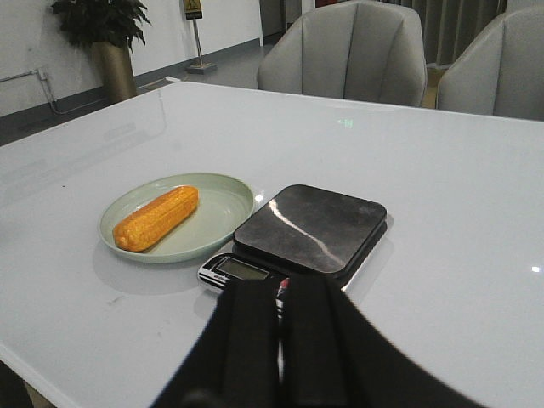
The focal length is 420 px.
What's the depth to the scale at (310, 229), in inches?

18.0 inches

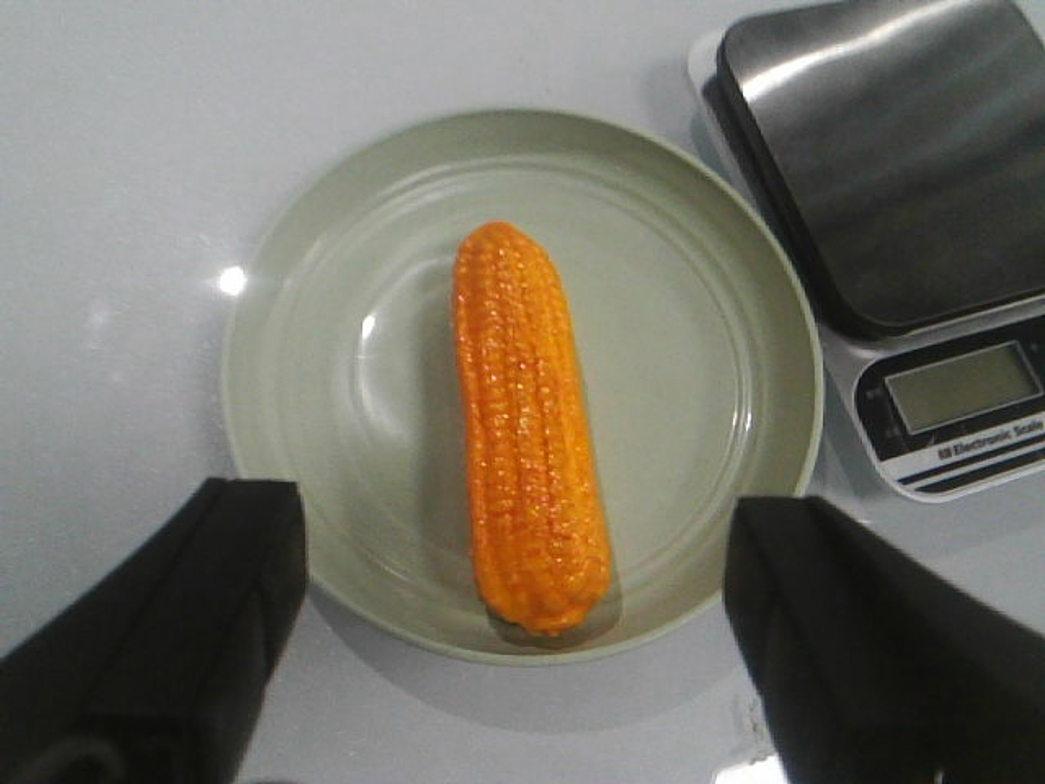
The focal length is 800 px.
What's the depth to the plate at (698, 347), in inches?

11.6 inches

